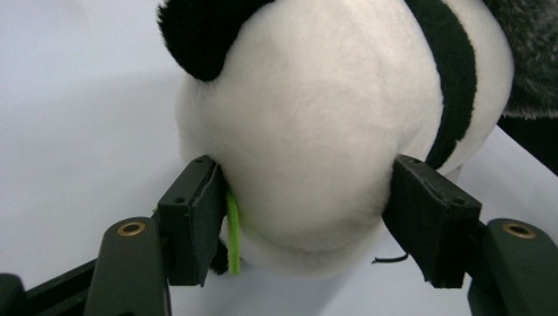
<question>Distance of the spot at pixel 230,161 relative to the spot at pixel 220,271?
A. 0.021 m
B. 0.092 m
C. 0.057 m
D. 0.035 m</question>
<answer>B</answer>
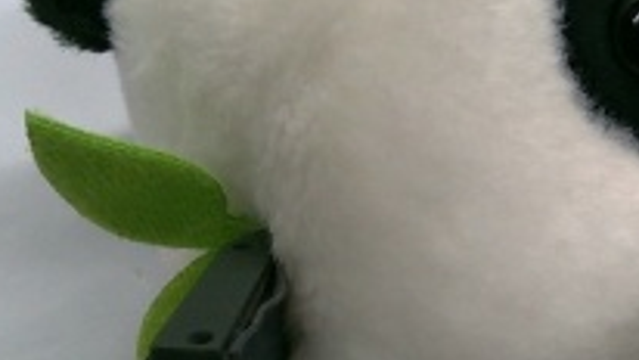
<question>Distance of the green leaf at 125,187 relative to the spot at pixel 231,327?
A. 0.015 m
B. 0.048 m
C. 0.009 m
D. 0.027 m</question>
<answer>D</answer>
